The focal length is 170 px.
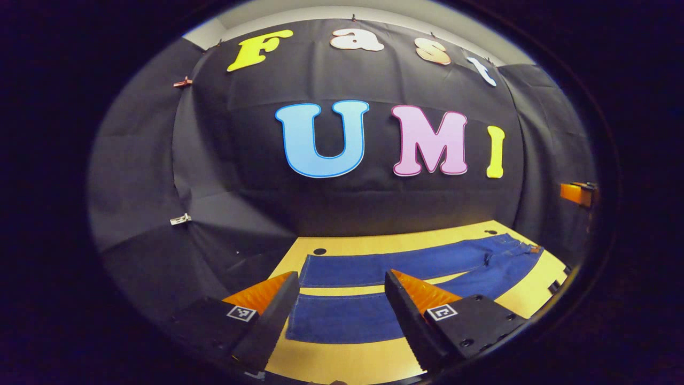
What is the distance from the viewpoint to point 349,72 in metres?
0.521

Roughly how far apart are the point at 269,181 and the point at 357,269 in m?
0.517

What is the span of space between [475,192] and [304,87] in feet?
3.106

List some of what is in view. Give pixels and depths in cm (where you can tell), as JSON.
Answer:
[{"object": "table", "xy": [347, 363]}, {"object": "waist", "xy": [521, 246]}, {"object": "jeans", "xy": [381, 269], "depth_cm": 52.8}]

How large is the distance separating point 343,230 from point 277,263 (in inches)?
14.74

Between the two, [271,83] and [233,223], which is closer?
[271,83]

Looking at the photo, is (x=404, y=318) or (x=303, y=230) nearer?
(x=404, y=318)

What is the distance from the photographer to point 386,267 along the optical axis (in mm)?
533

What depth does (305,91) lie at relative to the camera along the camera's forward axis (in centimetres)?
53.4

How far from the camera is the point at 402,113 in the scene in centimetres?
56.3

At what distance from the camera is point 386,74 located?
52.1 centimetres

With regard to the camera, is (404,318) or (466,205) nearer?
(404,318)

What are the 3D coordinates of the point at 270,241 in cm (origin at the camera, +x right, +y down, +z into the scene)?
(-35.0, 25.3, 76.5)

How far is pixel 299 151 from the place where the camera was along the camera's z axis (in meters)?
0.602

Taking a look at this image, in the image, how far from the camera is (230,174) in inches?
25.06

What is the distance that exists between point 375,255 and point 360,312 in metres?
0.306

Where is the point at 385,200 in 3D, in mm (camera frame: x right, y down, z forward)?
(185, 22, 702)

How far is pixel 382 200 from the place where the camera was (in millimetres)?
701
